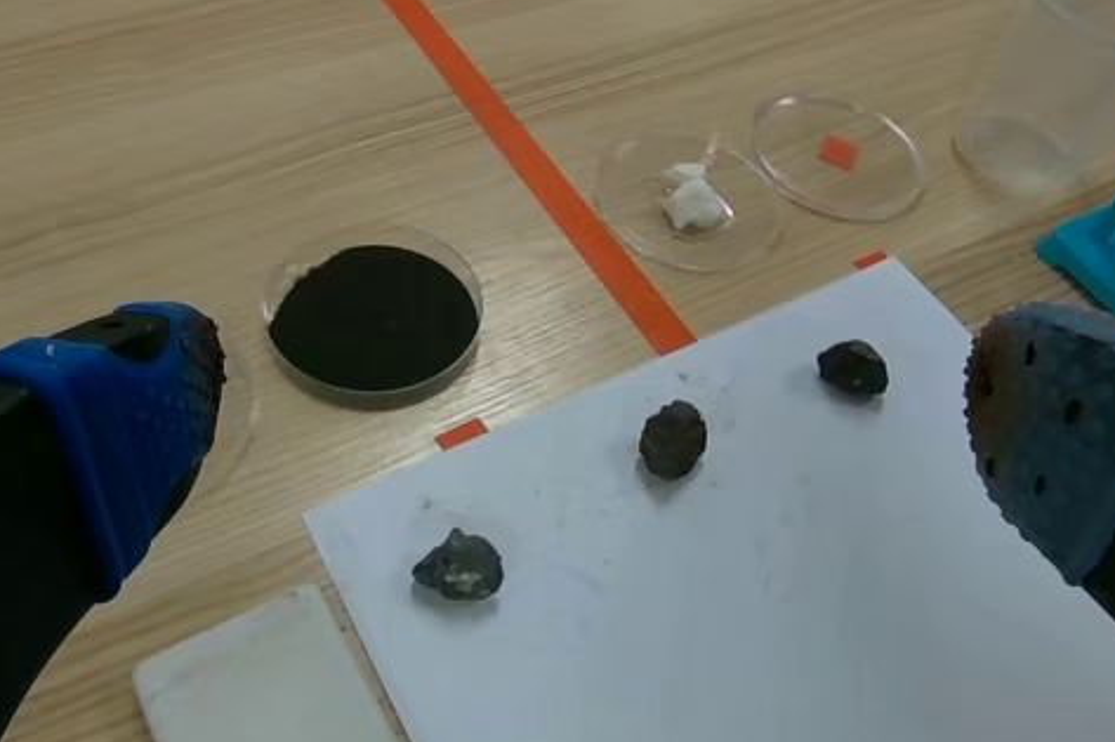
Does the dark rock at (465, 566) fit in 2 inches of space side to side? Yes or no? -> Yes.
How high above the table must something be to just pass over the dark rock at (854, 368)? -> 0.8 inches.
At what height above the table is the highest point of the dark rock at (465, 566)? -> 0.8 inches.
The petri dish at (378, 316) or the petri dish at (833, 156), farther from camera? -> The petri dish at (833, 156).
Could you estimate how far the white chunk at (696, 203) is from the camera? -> 16.9 inches.
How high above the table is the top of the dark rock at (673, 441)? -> 0.8 inches.
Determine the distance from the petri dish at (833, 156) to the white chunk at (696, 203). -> 4.0 inches.
